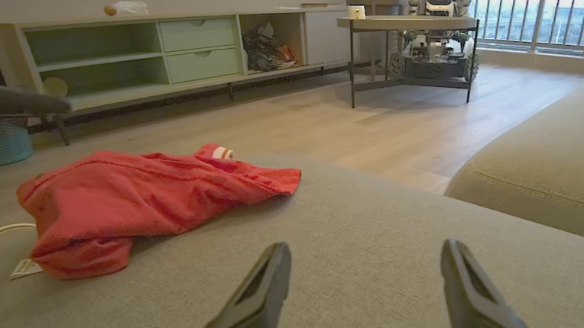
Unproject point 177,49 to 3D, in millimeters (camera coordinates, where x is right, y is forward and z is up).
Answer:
(-558, 2120, 562)

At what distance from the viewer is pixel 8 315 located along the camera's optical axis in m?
0.272

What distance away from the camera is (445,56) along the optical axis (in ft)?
9.507

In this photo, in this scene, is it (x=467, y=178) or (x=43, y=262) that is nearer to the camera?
(x=43, y=262)

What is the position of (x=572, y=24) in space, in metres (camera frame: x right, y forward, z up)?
(2.407, 3.059, 1.231)

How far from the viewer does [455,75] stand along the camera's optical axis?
277.0 cm

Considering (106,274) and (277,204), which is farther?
(277,204)

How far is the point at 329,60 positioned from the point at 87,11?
1.395m

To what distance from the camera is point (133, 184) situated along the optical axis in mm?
335

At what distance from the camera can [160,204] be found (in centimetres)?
33.6

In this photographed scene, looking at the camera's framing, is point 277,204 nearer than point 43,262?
No

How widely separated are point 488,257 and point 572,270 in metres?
0.058

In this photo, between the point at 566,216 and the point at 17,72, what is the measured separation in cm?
220.8

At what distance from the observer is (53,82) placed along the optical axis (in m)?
1.936

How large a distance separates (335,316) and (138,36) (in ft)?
7.233

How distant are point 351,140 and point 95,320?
1519 millimetres

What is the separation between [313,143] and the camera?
5.631ft

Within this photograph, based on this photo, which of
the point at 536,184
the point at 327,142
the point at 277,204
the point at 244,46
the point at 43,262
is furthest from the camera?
the point at 244,46

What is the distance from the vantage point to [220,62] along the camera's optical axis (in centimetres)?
227.9

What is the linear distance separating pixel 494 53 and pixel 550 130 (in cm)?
347.7

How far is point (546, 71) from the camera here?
312.5cm

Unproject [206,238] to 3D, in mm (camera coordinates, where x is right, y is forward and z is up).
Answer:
(-71, 325, -63)

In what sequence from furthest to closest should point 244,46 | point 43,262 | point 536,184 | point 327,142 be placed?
point 244,46 > point 327,142 > point 536,184 > point 43,262
